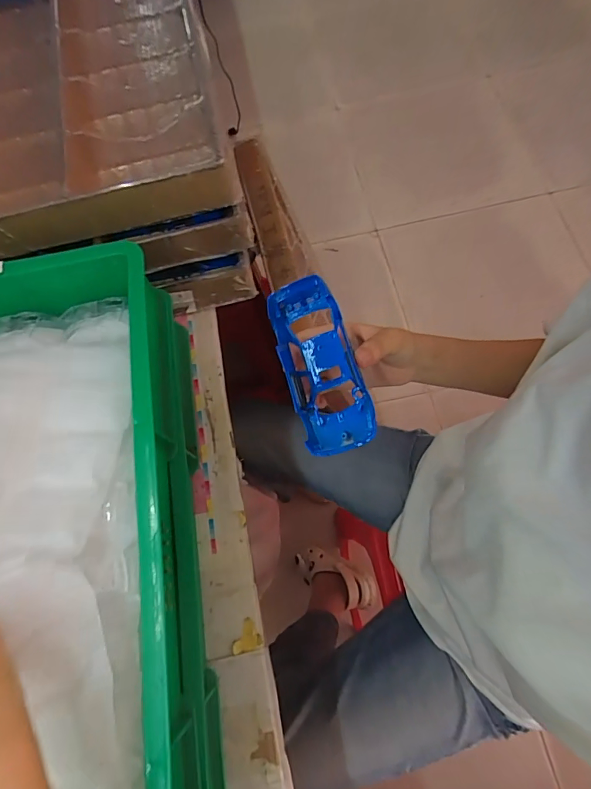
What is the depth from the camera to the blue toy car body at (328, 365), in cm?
32.0
